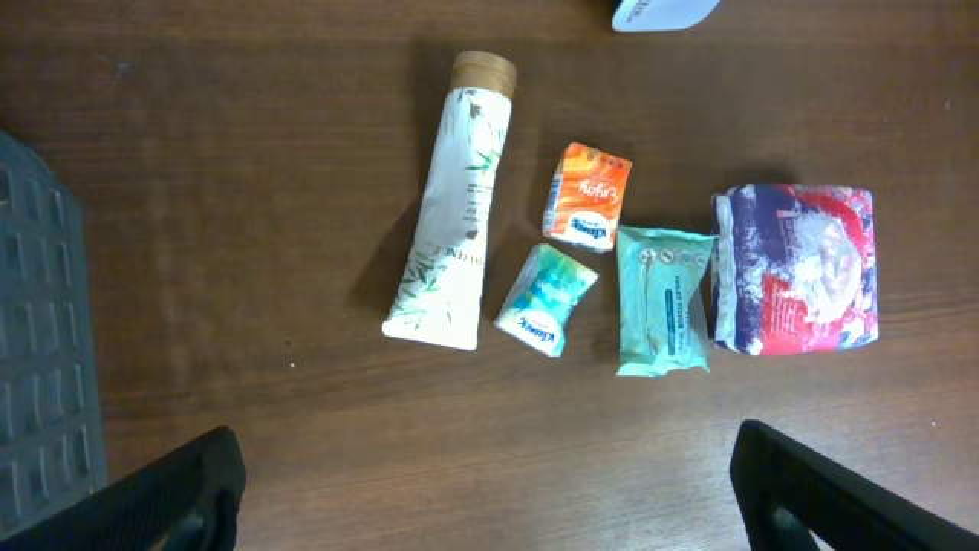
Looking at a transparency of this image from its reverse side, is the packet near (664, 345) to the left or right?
left

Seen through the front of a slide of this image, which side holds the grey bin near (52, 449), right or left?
left

